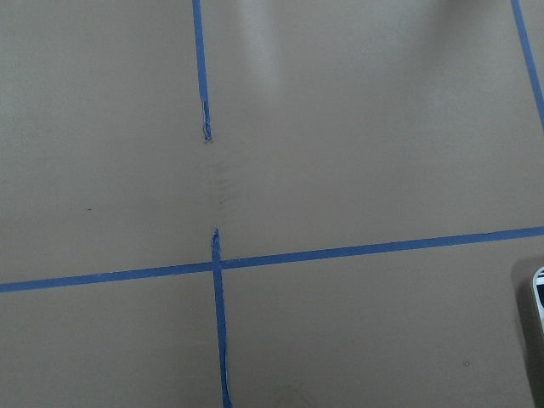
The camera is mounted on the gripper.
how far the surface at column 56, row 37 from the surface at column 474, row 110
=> 20.6 in
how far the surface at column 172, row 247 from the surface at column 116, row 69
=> 9.2 in
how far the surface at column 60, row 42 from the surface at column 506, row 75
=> 21.6 in
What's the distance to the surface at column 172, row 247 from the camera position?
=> 17.6 in
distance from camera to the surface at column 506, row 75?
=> 18.6 in
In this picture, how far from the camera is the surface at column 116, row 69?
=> 19.2 in
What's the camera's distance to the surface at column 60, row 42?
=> 19.6 in
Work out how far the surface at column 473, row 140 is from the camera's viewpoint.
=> 18.0 in
